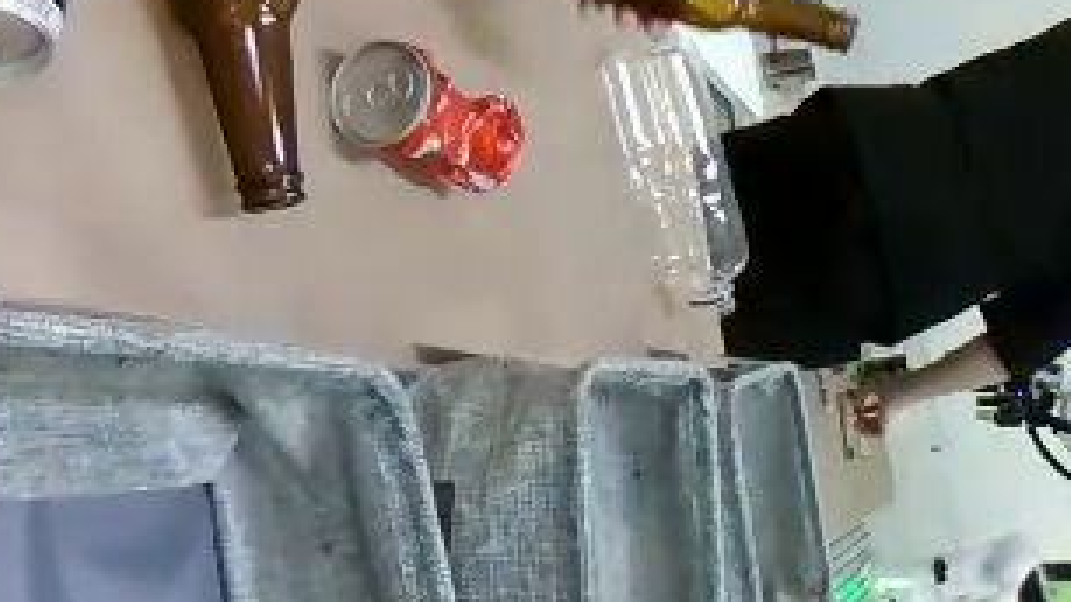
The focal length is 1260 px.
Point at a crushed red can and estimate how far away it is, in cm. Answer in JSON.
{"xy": [393, 106], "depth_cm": 58.2}
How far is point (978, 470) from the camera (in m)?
3.83
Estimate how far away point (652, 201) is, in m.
1.08
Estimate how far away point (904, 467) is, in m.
3.92
